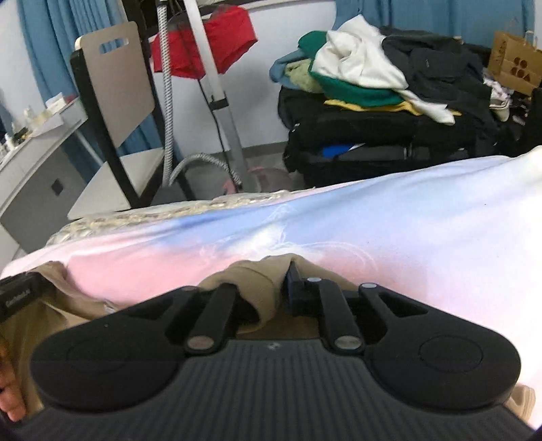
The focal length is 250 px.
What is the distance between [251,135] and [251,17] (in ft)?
2.198

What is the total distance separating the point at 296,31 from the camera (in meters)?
0.975

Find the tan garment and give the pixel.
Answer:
[251, 285]

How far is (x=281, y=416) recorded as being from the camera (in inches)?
1.44

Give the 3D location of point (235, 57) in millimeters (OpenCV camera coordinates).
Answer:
(-148, -573, 801)

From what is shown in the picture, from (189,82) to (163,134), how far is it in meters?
0.402

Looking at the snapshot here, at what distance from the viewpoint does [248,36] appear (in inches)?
29.40

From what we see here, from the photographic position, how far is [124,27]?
52.3 cm

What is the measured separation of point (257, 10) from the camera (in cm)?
90.9

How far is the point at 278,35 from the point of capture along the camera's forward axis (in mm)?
996

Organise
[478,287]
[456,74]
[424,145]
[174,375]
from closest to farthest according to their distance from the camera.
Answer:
1. [174,375]
2. [478,287]
3. [456,74]
4. [424,145]

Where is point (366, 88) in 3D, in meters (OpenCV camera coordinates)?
(0.263, -0.358, 0.632)

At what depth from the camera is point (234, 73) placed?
1.131m

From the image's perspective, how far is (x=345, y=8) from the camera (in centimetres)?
82.9

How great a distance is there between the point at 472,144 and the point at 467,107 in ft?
0.505

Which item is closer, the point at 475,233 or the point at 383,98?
the point at 475,233

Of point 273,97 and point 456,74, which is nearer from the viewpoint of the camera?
point 456,74

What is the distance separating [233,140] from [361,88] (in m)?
0.420
